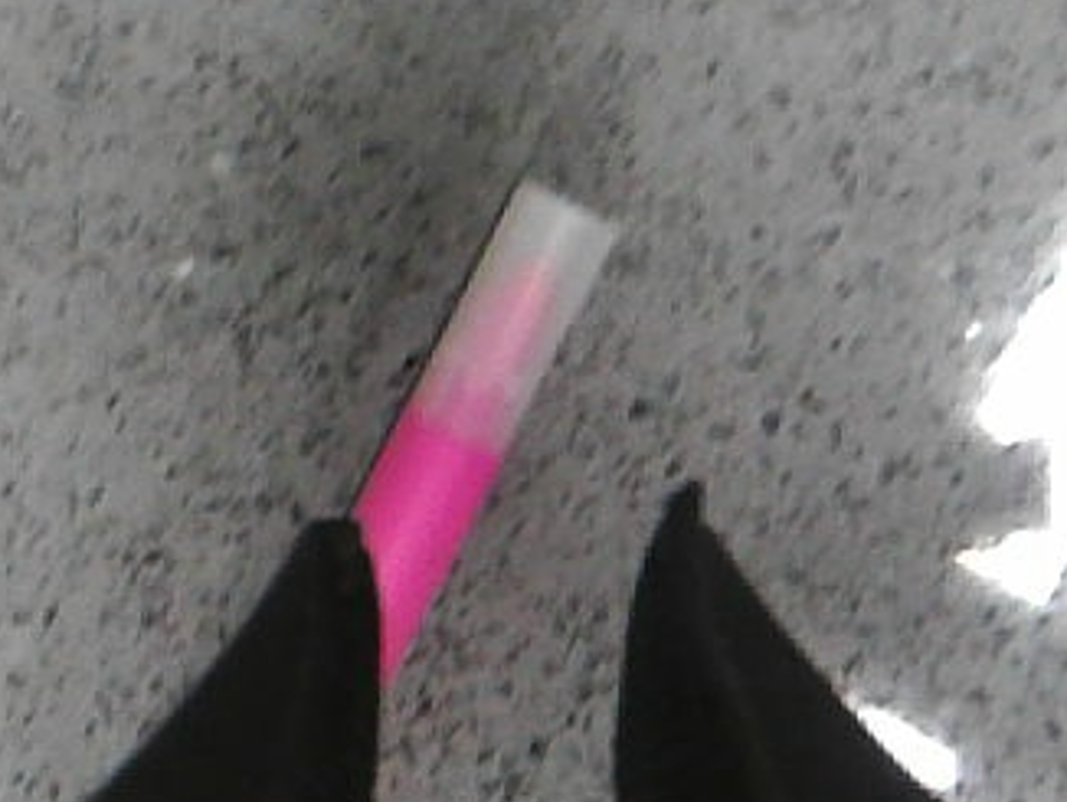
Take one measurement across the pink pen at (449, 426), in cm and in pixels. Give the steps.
Actual span ≈ 1.5 cm
Opposite edges: (410, 406), (503, 454)
Span in pixels = √((503 - 410)² + (454 - 406)²) = 105 px
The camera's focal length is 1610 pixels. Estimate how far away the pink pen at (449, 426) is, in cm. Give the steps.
Depth = focal length × actual span / span in pixels = 1610 × 1.5 / 105 = 23.0 cm
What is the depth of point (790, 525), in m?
0.227
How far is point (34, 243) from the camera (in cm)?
24.5
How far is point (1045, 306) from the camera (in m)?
0.222
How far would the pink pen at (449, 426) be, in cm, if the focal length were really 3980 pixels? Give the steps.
Depth = focal length × actual span / span in pixels = 3980 × 1.5 / 105 = 56.9 cm
